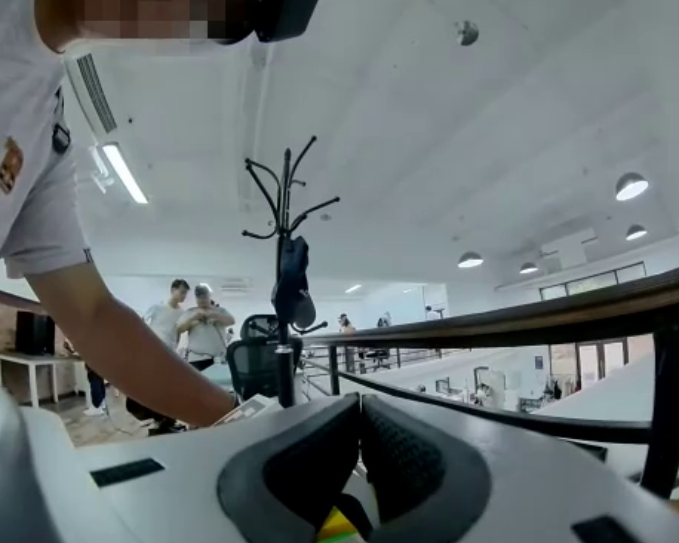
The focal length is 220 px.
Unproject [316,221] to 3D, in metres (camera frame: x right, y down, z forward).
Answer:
(-0.559, -1.196, 5.342)

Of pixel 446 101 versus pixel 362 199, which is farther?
pixel 362 199

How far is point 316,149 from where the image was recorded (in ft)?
12.14

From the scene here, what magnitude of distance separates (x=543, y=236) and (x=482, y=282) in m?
2.65

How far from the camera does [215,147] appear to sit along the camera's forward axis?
3.19 meters

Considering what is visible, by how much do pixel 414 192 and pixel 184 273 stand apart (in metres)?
5.51

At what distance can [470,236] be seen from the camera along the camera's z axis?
21.218 ft

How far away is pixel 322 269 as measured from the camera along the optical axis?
5.41 meters

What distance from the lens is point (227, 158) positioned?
3.41 metres

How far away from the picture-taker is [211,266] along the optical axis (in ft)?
15.53

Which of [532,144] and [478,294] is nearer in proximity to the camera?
[532,144]

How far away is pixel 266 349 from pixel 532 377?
359.33 inches

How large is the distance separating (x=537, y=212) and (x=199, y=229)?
8914 mm

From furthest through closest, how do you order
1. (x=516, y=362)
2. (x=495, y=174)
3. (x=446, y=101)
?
(x=516, y=362) → (x=495, y=174) → (x=446, y=101)

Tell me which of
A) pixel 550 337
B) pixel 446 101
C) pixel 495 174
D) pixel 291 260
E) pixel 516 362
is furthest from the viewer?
pixel 516 362

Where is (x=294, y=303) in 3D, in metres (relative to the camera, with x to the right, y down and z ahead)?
(-0.168, 0.117, 0.818)

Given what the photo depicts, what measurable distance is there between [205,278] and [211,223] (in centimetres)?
125.1

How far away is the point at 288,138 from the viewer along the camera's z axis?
3.41 metres

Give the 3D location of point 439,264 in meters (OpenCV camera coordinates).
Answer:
(3.095, -0.223, 6.532)

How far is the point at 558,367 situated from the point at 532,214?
5.35 metres

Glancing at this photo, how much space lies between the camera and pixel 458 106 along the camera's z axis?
111.42 inches

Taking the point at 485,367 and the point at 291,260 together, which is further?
the point at 485,367

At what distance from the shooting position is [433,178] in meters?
4.45
